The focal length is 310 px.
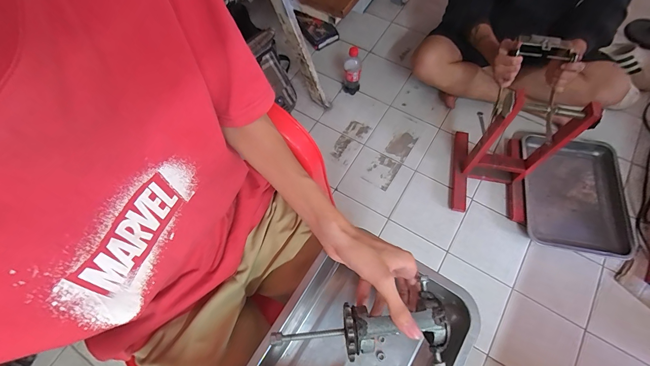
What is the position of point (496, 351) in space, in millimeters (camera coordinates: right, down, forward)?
(486, 477, 890)

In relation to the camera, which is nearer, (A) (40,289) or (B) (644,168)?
(A) (40,289)

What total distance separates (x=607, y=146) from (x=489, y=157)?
21.43 inches

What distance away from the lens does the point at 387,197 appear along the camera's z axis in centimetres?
108.5

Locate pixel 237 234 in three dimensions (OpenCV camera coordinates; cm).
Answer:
(-13.2, 7.8, 47.0)

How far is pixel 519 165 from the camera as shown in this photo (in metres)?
0.999

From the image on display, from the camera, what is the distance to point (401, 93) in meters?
1.292

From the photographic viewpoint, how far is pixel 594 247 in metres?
1.004

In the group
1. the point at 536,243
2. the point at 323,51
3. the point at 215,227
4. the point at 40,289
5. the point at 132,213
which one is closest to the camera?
the point at 40,289

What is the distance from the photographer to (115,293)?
32.1 cm

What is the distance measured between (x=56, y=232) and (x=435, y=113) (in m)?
1.268

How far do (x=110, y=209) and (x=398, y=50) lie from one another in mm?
1426

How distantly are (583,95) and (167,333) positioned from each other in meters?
1.300

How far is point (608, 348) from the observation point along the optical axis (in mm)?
900

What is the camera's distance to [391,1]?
1.630 m

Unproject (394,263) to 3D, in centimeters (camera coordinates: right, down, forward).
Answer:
(7.7, 9.0, 34.9)

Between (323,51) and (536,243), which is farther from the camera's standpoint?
(323,51)

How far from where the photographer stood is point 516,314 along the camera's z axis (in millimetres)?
930

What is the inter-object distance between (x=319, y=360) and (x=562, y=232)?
39.35 inches

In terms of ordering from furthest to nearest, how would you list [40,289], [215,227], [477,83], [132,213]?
[477,83]
[215,227]
[132,213]
[40,289]

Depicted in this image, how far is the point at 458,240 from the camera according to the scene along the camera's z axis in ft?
3.364

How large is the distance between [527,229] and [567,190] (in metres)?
0.249

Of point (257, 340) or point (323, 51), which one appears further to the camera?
point (323, 51)
